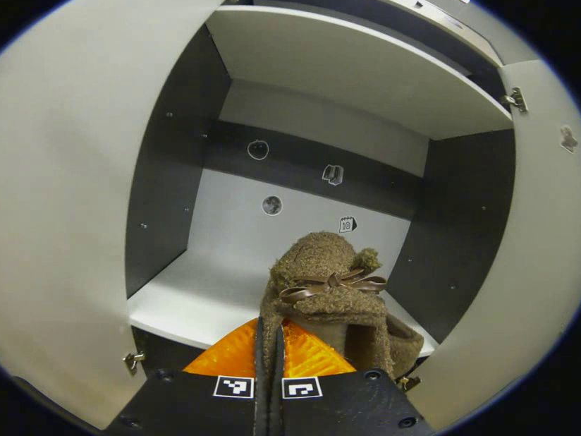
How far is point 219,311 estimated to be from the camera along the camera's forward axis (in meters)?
0.284

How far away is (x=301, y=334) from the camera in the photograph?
11.3 centimetres

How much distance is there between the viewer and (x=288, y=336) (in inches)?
4.33

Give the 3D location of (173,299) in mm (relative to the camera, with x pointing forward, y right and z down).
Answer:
(272, -167, 133)

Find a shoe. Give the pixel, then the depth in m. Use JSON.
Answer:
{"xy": [332, 293], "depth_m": 0.128}

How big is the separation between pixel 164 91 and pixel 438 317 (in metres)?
0.561

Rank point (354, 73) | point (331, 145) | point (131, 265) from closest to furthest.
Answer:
1. point (131, 265)
2. point (354, 73)
3. point (331, 145)

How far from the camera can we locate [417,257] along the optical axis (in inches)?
17.26

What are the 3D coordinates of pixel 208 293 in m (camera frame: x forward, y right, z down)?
(0.325, -0.130, 0.138)

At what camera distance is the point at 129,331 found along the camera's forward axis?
0.211 m

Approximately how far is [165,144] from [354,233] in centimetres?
42.9

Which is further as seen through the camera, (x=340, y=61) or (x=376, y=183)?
(x=376, y=183)

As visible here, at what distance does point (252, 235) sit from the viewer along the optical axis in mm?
491

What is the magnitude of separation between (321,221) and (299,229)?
0.171 feet

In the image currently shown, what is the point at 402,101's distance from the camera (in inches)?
13.81

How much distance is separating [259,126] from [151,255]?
350 millimetres

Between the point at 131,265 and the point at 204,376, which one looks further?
the point at 131,265

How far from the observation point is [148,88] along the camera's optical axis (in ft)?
0.500
